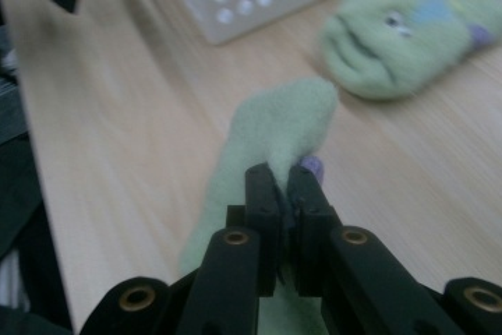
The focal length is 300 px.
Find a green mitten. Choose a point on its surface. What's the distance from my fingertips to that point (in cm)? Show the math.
Where the fingertips would meet: at (271, 185), depth ≈ 11.2 cm
Green mitten: at (395, 41), depth ≈ 16.9 cm
Forward = object depth - fingertip depth = 16.9 - 11.2 = 5.7 cm
Right of the fingertips ≈ 7.4 cm
Down from the fingertips ≈ -7.7 cm
Distance = sqrt(forward^2 + right^2 + down^2) = sqrt(5.7^2 + 7.4^2 + (-7.7)^2) = 12.1 cm
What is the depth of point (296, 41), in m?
0.214
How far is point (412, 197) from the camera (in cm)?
15.2
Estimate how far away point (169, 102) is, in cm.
20.2
